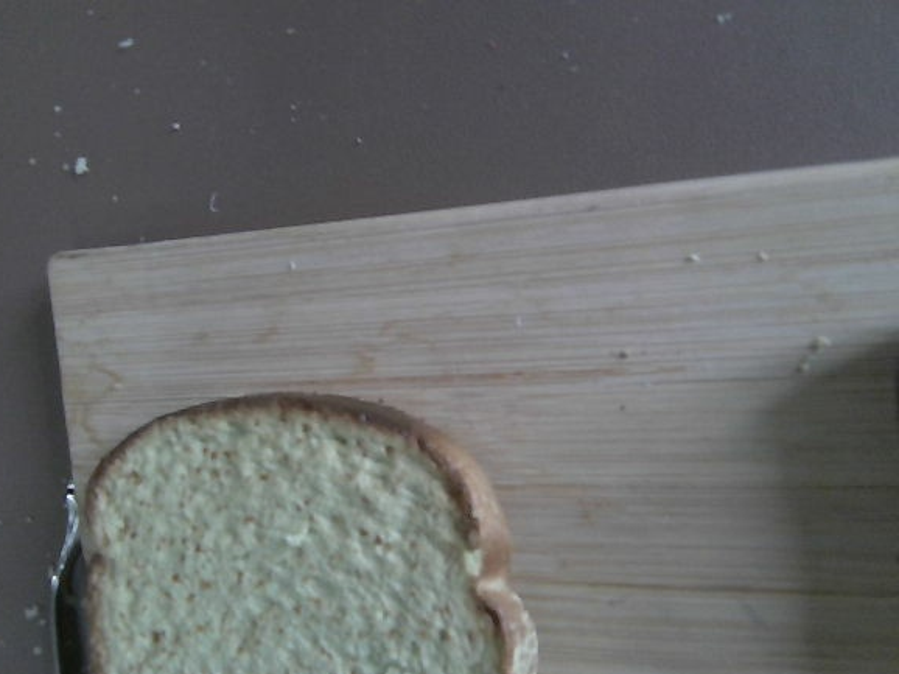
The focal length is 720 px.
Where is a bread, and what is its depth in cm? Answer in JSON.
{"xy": [296, 551], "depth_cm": 16.2}
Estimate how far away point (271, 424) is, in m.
0.162
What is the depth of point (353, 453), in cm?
15.6
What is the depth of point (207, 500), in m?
0.168
